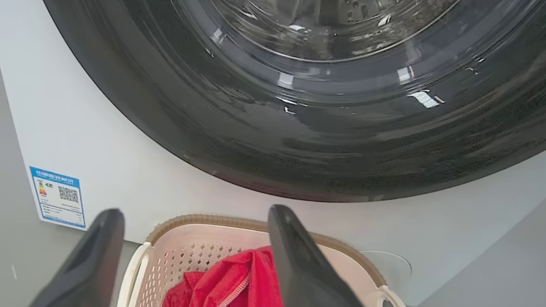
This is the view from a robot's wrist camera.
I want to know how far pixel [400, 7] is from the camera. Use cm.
35.4

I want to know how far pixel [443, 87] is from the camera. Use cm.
35.5

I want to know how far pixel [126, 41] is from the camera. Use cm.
30.4

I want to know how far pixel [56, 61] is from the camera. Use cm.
34.5

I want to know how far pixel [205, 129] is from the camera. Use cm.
35.0

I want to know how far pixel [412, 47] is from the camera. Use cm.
37.0

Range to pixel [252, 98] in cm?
35.2

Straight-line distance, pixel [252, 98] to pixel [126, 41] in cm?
12.6

